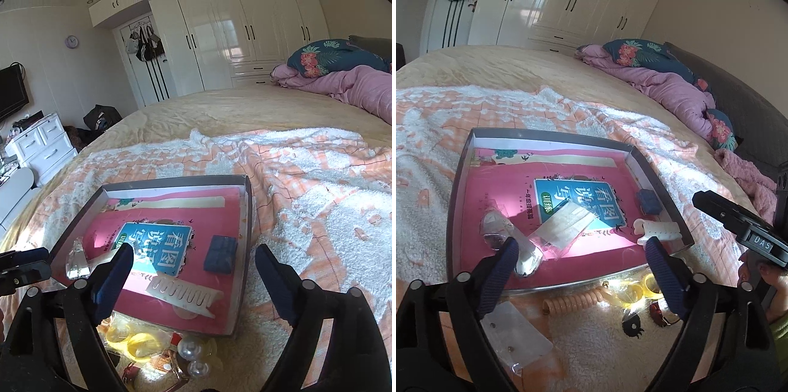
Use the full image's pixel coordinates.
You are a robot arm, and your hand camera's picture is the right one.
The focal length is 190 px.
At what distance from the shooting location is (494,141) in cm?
25.4

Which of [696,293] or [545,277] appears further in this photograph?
[545,277]

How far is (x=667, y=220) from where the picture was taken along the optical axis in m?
0.290

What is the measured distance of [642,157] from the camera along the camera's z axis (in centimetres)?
35.1

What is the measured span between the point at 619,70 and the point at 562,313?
1478 millimetres

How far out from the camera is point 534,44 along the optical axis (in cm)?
174.4

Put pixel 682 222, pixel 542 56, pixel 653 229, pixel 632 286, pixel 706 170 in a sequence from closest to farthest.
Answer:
pixel 632 286, pixel 653 229, pixel 682 222, pixel 706 170, pixel 542 56

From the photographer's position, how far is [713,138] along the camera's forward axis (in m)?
0.861

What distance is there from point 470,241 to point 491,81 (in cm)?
53.1

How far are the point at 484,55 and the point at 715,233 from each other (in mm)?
1242

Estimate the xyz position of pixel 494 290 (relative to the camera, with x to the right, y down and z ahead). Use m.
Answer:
(-0.046, 0.046, 0.072)

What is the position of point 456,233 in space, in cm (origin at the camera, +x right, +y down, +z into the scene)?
(-13.2, 3.8, 14.3)

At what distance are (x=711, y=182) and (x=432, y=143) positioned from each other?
0.669 metres

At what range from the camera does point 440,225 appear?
6.13 inches

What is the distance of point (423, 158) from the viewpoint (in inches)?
7.38

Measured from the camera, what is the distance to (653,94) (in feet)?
3.510

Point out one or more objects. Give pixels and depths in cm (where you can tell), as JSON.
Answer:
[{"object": "white earring card", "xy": [656, 230], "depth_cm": 22.7}, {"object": "peach coil hair tie", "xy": [575, 300]}, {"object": "blue box", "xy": [647, 201], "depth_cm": 28.5}, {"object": "shallow grey tray", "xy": [659, 184], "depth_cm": 31.4}, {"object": "clear bag", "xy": [527, 256]}]

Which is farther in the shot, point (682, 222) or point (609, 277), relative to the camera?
point (682, 222)
